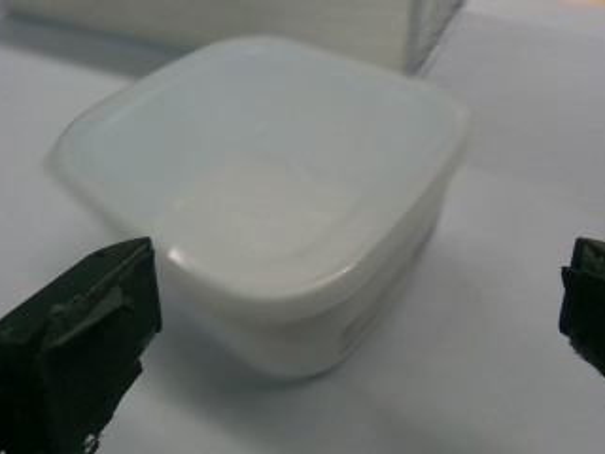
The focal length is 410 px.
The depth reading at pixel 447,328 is 6.3 inches.
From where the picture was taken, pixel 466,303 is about 6.5 inches away.
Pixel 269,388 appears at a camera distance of 5.9 inches.
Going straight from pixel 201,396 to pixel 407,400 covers 2.9 inches.
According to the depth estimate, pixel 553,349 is 5.9 inches from the camera.
